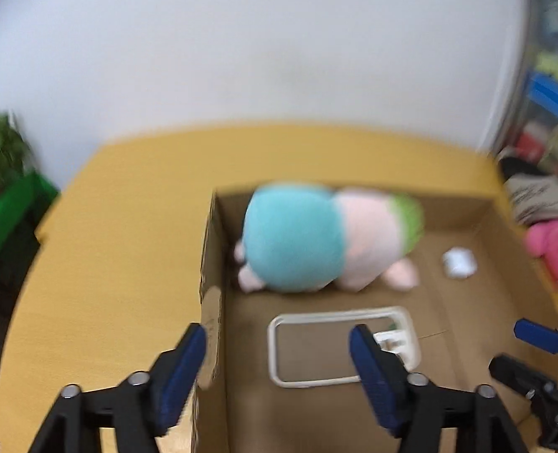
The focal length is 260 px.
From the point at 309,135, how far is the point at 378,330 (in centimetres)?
50.5

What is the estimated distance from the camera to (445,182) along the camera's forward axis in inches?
20.24

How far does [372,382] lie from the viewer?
7.6 centimetres

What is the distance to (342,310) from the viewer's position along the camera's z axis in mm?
266

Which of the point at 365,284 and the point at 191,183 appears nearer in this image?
the point at 365,284

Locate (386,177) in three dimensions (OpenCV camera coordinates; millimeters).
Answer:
(220, -107, 492)

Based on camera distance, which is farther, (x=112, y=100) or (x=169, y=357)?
(x=112, y=100)

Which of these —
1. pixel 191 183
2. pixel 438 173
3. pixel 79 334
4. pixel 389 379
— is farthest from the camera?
pixel 438 173

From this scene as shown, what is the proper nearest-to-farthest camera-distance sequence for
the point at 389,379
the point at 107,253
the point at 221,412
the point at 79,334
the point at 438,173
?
the point at 389,379, the point at 221,412, the point at 79,334, the point at 107,253, the point at 438,173

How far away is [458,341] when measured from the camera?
0.766 feet

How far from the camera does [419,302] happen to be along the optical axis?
27.5 cm

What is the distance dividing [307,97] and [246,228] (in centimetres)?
54.7

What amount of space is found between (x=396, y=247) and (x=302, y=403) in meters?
0.183

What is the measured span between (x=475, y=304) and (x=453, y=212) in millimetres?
159

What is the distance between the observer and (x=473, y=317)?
25.6 cm

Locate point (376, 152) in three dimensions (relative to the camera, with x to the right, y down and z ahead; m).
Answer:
(0.235, -0.186, 0.576)

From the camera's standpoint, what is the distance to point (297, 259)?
0.795ft

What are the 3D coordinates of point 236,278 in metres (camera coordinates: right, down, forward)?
(-0.050, 0.059, 0.289)

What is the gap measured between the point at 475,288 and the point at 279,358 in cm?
30.2

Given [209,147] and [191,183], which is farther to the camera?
[209,147]

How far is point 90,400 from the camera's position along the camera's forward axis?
53 mm

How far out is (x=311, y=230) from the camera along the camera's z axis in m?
0.230

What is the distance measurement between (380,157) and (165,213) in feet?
1.570
